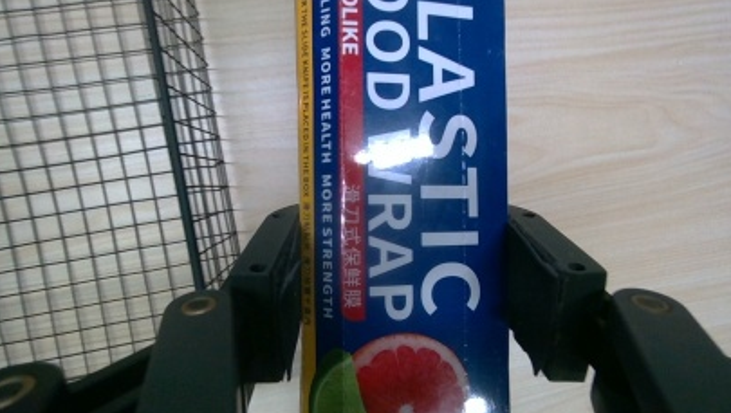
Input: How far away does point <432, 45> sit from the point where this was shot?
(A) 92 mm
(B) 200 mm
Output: (A)
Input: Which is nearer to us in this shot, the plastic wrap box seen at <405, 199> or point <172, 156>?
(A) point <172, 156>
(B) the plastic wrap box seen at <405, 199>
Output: (B)
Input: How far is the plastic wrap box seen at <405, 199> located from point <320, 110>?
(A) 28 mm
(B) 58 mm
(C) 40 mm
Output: (A)
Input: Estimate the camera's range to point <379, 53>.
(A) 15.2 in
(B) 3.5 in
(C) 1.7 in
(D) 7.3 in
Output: (B)
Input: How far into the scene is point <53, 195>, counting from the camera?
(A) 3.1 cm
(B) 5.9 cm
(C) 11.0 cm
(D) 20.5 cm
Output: (D)
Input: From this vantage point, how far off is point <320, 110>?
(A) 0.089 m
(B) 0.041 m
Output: (A)
